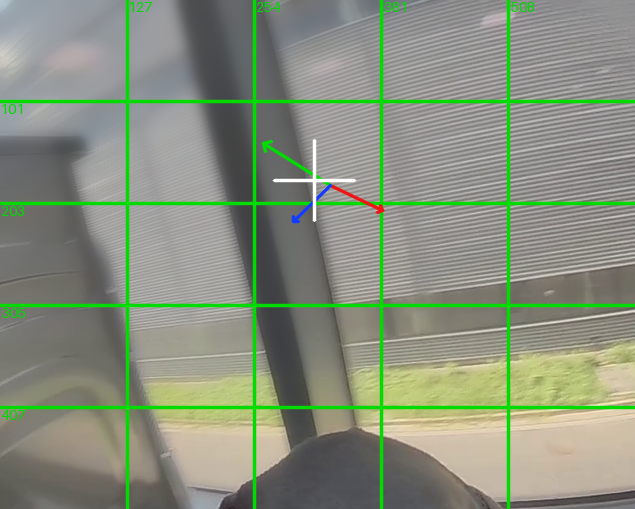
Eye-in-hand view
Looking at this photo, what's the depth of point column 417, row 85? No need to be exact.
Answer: About 60 centimeters.
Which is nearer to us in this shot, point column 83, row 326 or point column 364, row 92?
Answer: Point column 83, row 326.
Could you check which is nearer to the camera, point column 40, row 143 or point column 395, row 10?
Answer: Point column 40, row 143.
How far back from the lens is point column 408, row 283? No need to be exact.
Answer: About 66 centimeters.
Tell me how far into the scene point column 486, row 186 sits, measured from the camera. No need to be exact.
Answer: About 60 centimeters.
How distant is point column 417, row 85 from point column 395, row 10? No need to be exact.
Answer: About 12 centimeters.
